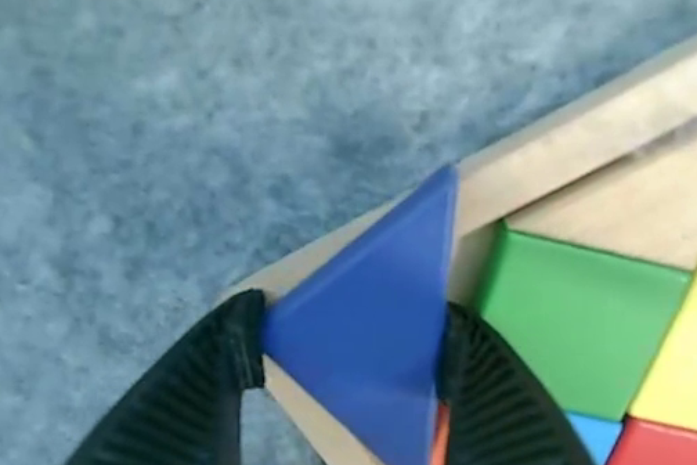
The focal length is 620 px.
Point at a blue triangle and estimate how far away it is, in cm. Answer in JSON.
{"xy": [354, 332], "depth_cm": 11.1}
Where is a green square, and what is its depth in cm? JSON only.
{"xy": [585, 314], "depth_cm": 11.7}
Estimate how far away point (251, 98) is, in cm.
11.4
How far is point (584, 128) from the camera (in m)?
0.106
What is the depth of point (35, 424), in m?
0.145
